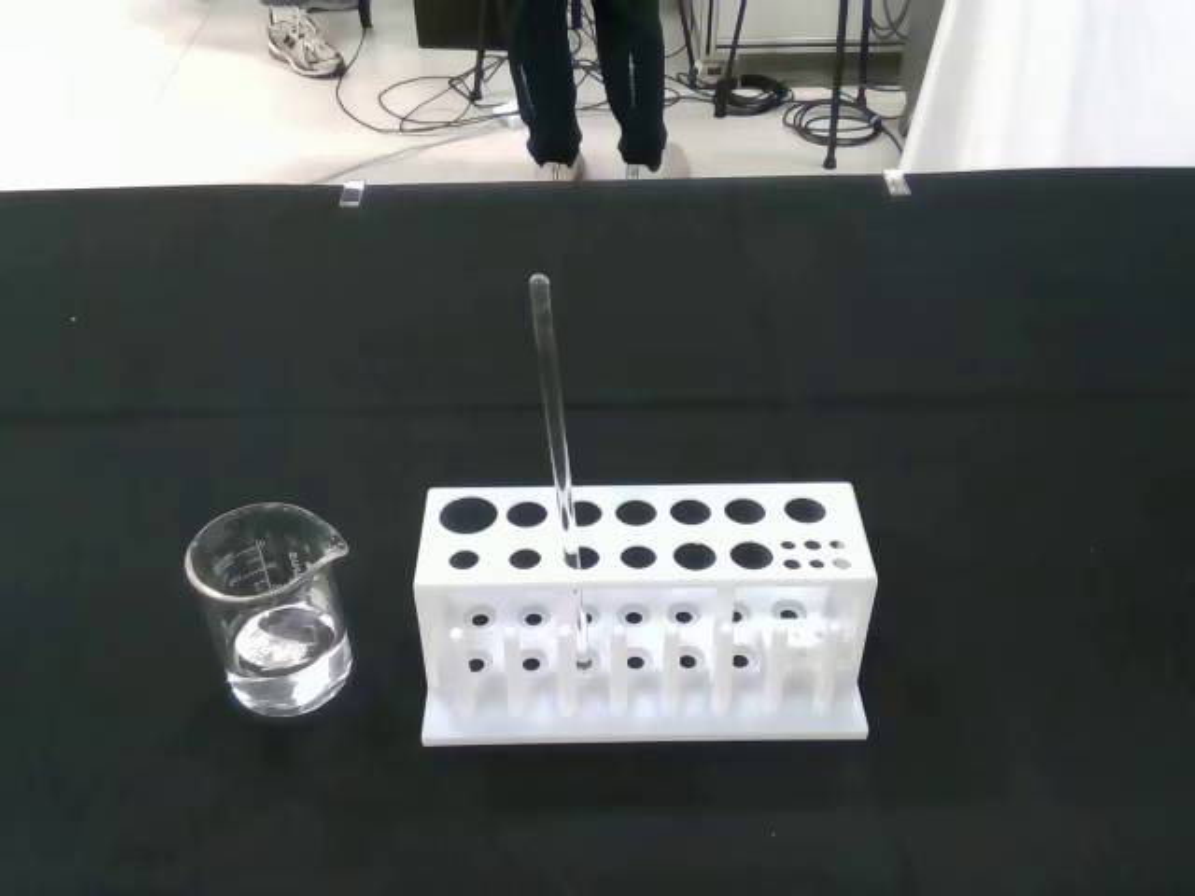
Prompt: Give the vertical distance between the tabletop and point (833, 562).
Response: 90 mm

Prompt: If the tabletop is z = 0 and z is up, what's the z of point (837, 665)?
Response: 31 mm

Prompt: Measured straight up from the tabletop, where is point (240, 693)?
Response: 18 mm

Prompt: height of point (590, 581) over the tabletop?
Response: 87 mm

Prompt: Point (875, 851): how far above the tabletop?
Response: 0 mm

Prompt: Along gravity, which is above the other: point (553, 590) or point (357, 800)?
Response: point (553, 590)

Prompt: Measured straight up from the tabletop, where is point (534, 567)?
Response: 87 mm

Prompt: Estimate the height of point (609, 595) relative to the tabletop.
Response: 70 mm

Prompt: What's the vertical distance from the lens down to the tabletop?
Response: 498 mm

